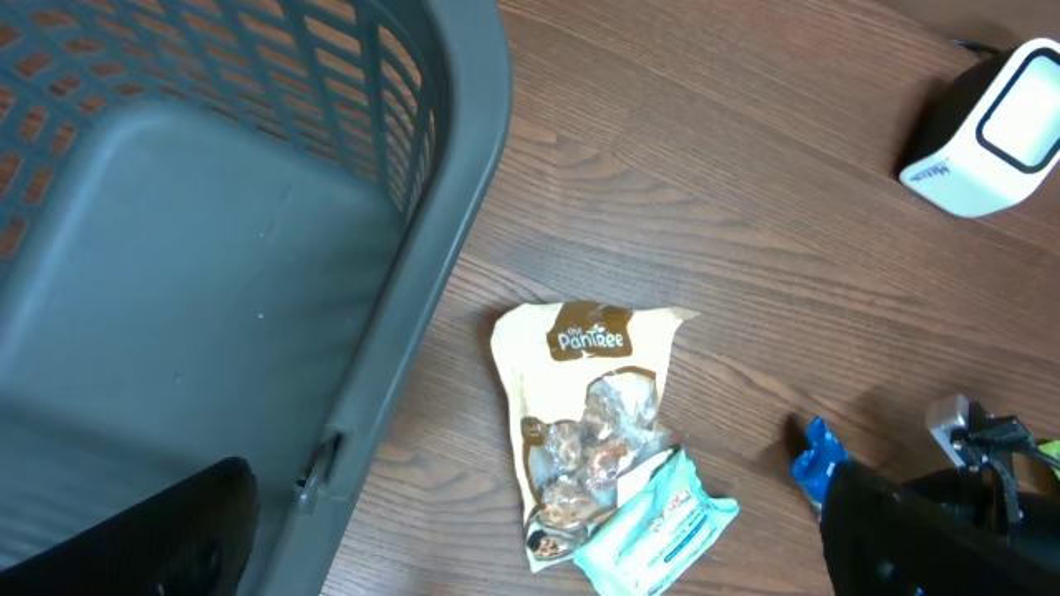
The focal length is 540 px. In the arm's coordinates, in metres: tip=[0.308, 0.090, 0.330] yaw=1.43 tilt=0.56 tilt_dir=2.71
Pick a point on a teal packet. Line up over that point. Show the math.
Teal packet: pixel (668, 523)
Spot straight below the gripper: (455, 372)
Gap right in the image ≈ 0.164 m
Gap up in the image ≈ -0.114 m
Image right, in the arm's axes = (cos(yaw), sin(yaw)) = (cos(1.43), sin(1.43)) = (0.140, 0.990)
Image up, in the arm's axes = (-sin(yaw), cos(yaw)) = (-0.990, 0.140)
Move = gap right × image right + gap up × image up = 0.164 × (0.140, 0.990) + (-0.114) × (-0.990, 0.140) = (0.136, 0.146) m
New position = tip + move = (0.308, 0.090) + (0.136, 0.146) = (0.444, 0.236) m
Length of the move = √(0.136² + 0.146²) = 0.200 m
Already lined up (within 0.02 m)? 0.200 ≥ 0.02, so no
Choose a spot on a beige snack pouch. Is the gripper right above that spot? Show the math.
Beige snack pouch: pixel (580, 350)
Spot straight below the gripper: (455, 372)
Gap right in the image ≈ 0.090 m
Gap up in the image ≈ 0.019 m
Image right, in the arm's axes = (cos(yaw), sin(yaw)) = (cos(1.43), sin(1.43)) = (0.140, 0.990)
Image up, in the arm's axes = (-sin(yaw), cos(yaw)) = (-0.990, 0.140)
Move = gap right × image right + gap up × image up = 0.090 × (0.140, 0.990) + 0.019 × (-0.990, 0.140) = (-0.006, 0.092) m
New position = tip + move = (0.308, 0.090) + (-0.006, 0.092) = (0.302, 0.182) m
Length of the move = √((-0.006)² + 0.092²) = 0.092 m
Lined up (within 0.02 m)? 0.092 ≥ 0.02, so no
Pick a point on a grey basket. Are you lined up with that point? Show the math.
Grey basket: pixel (229, 255)
Spot straight below the gripper: (455, 372)
Gap right in the image ≈ -0.163 m
Gap up in the image ≈ 0.084 m
Image right, in the arm's axes = (cos(yaw), sin(yaw)) = (cos(1.43), sin(1.43)) = (0.140, 0.990)
Image up, in the arm's axes = (-sin(yaw), cos(yaw)) = (-0.990, 0.140)
Move = gap right × image right + gap up × image up = -0.163 × (0.140, 0.990) + 0.084 × (-0.990, 0.140) = (-0.106, -0.150) m
New position = tip + move = (0.308, 0.090) + (-0.106, -0.150) = (0.202, -0.060) m
Length of the move = √((-0.106)² + (-0.150)²) = 0.184 m
Lined up (within 0.02 m)? 0.184 ≥ 0.02, so no
